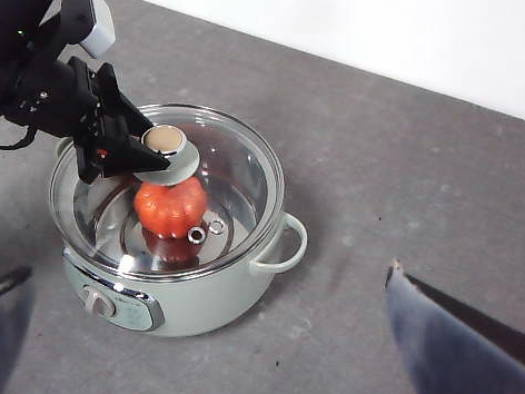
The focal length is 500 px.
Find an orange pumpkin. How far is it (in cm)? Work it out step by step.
Location: (167, 209)
Edge pixels: (136, 213), (206, 205)
Size in the image = √((206 - 136)² + (213 - 205)²) = 70 px
True size ≈ 7.8 cm
Depth = focal length × true size / size in the image = 500 × 7.8 / 70 = 55.7 cm
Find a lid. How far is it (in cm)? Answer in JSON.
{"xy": [239, 174], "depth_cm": 58.7}
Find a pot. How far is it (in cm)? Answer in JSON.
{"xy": [152, 285], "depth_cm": 45.1}
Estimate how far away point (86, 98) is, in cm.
42.6
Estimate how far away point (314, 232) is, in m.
0.64
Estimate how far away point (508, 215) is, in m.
0.65
